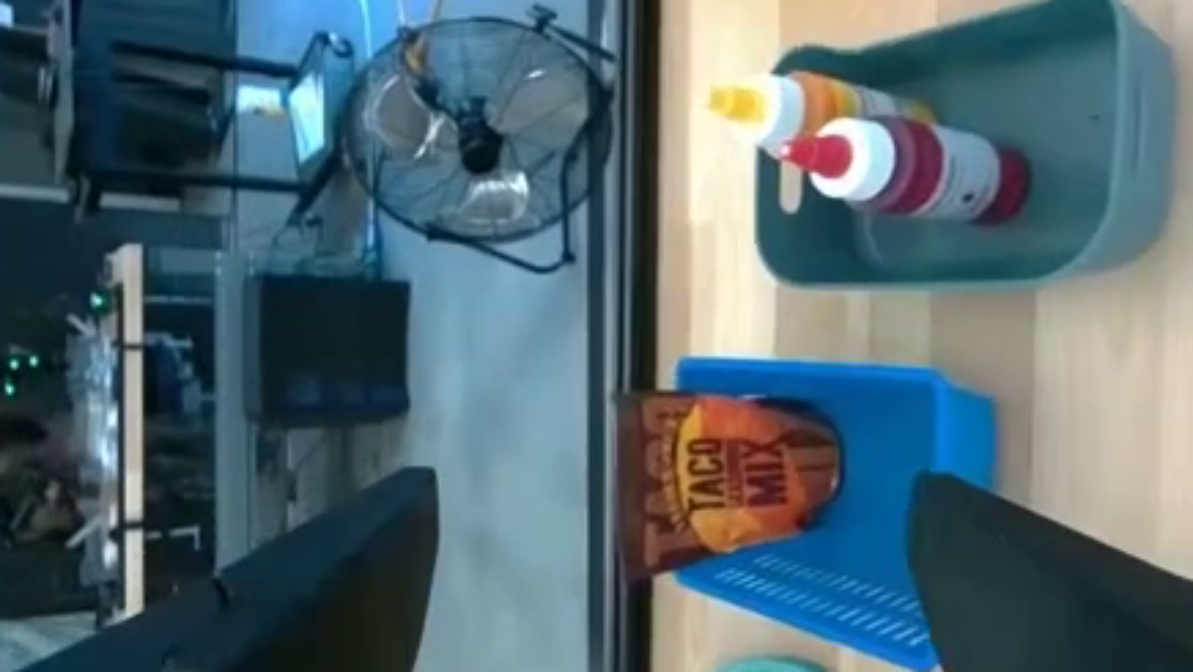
Q: If a loop walks image rows from top to bottom, which of the brown Taco Mix packet seen at column 730, row 481 or the red sauce bottle seen at column 925, row 165 does it hit last?
A: The brown Taco Mix packet.
Q: Which side of the brown Taco Mix packet seen at column 730, row 481, left or right as the camera sees it, would you poke so that it slides farther from the red sauce bottle seen at column 925, row 165?
A: Right.
